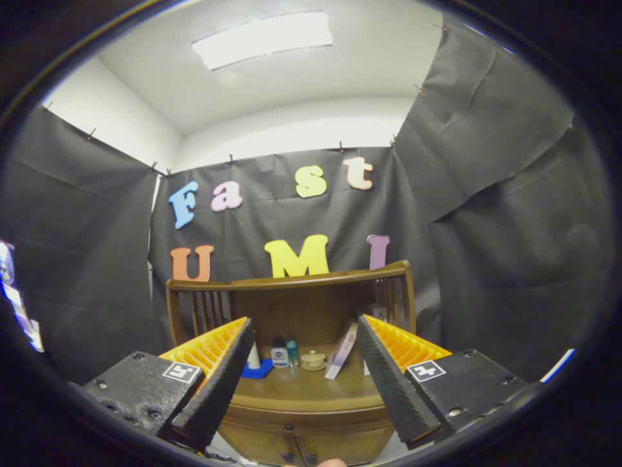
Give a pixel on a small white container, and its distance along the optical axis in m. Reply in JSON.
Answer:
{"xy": [279, 356], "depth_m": 0.616}

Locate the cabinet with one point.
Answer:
(299, 425)

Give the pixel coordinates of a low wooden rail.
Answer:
(289,280)

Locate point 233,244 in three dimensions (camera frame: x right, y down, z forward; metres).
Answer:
(-0.440, 0.069, 1.129)

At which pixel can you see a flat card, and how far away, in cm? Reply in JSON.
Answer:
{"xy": [342, 353], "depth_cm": 49.9}

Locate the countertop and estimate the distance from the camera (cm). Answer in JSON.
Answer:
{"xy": [306, 386], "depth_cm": 45.9}

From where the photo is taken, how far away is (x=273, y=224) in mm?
1164

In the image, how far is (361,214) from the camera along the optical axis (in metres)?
1.18

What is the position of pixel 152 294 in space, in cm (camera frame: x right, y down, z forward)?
(-101.9, 45.1, 99.1)

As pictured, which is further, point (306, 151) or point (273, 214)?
point (306, 151)

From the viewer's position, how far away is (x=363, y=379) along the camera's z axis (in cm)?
46.3

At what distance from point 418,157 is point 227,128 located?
225.8 centimetres

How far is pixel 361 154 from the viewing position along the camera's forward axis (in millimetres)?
1344

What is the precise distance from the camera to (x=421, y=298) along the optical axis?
977 mm

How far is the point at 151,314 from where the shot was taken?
35.60 inches

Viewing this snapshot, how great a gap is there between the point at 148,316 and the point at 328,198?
1.42 meters

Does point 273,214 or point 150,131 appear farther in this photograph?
point 150,131

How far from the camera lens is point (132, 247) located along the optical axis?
92.3 cm

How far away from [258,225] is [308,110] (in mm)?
1815

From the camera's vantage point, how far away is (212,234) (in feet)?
3.77

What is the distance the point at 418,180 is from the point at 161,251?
5.498 ft

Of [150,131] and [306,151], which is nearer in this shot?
[306,151]

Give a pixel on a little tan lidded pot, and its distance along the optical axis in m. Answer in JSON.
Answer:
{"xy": [313, 360], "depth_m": 0.574}
